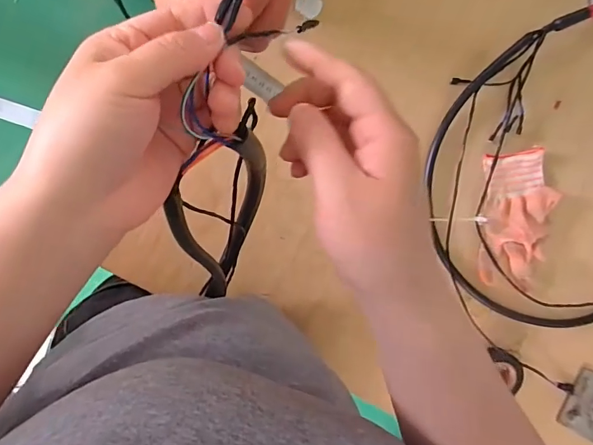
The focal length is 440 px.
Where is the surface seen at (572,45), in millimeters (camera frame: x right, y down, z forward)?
(321, -210, 510)

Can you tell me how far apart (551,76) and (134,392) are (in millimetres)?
555

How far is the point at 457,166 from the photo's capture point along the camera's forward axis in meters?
0.51

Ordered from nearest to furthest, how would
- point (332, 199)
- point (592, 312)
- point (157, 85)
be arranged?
point (157, 85)
point (332, 199)
point (592, 312)

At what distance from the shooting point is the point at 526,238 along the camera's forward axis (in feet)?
1.73

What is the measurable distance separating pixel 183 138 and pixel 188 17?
6.0cm

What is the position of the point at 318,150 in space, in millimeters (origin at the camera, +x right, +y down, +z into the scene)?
(9, -34, 198)

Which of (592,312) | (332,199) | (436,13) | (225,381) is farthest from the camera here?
(592,312)

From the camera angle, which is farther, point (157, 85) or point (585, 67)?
point (585, 67)

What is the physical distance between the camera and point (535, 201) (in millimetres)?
529

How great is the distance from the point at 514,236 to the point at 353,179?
1.355ft

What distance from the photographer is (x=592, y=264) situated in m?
0.57

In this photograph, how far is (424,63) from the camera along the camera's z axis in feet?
1.65

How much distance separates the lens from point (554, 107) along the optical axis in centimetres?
53.2

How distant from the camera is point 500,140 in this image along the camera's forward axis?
20.50 inches

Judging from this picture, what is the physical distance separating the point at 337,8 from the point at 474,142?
0.734ft

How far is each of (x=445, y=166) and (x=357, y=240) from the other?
1.187ft

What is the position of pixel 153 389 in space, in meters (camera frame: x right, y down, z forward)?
(-0.065, 0.074, 0.200)

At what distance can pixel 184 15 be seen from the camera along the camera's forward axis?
19.6 centimetres

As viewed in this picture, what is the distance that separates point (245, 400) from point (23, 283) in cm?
11.3

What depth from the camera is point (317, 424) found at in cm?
22.1

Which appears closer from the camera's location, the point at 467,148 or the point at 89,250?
the point at 89,250

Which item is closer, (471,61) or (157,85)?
(157,85)
